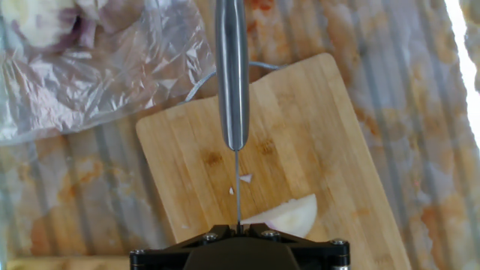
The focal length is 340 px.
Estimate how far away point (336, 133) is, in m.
0.383
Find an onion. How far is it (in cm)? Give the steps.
Pixel: (43, 21)
Edges: (10, 25), (79, 25)
Size in pixels = 79 - 10 = 69 px
True size ≈ 7.6 cm
Depth = focal length · true size / size in pixels = 340 · 7.6 / 69 = 37.4 cm
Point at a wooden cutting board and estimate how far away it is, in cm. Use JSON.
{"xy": [305, 157], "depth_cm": 38.1}
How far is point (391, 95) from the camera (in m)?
0.403
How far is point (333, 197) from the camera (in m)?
0.382
